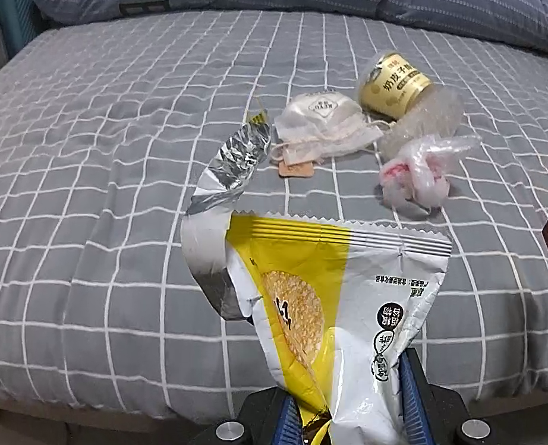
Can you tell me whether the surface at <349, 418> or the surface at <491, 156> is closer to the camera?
The surface at <349, 418> is the nearer one.
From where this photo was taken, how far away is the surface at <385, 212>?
12.5 inches or so.
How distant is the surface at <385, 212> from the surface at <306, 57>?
Around 15.2 inches.
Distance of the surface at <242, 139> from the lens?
Looks like 4.2 inches.
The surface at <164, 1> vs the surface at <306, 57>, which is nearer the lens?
Should be the surface at <306, 57>.
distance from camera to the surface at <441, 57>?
26.0 inches.
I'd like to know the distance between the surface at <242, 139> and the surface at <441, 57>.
I get 28.8 inches.
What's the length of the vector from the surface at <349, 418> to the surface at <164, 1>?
My estimate is 40.2 inches.
